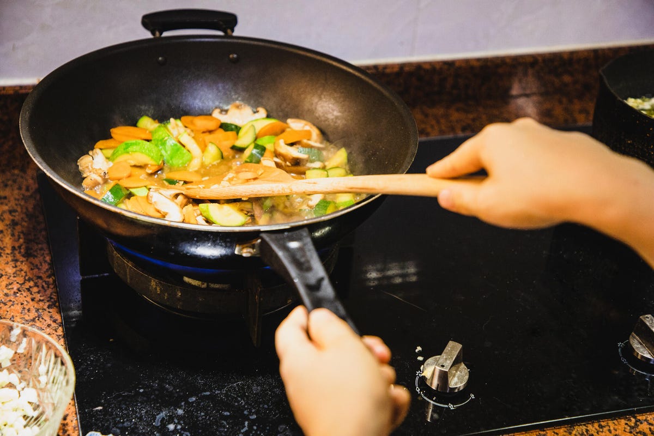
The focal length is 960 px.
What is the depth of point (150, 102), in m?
0.848
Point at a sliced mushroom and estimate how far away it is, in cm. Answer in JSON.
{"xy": [238, 114], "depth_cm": 85.4}
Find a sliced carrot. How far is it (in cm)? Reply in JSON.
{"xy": [130, 133], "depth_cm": 81.6}
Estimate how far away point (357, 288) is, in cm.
76.6
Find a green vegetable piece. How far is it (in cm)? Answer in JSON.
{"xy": [137, 153], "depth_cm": 79.6}
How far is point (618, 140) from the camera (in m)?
0.798
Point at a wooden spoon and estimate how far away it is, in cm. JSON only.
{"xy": [290, 184], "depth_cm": 68.4}
